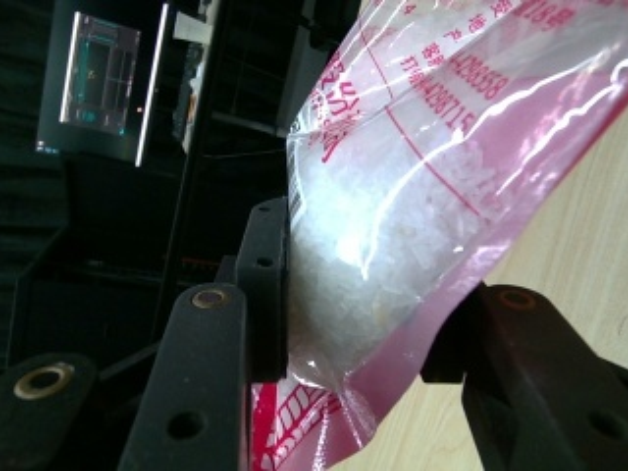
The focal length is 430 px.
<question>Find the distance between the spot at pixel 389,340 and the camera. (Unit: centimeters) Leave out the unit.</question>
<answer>7.4</answer>
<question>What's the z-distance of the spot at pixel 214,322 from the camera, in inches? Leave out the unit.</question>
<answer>2.7</answer>
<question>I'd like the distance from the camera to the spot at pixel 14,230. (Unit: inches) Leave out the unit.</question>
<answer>78.9</answer>
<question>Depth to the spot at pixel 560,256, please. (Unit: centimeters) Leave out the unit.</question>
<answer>22.6</answer>
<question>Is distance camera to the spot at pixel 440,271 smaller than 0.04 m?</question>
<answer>no</answer>
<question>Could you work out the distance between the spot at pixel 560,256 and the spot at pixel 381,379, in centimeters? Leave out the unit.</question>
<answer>19.2</answer>
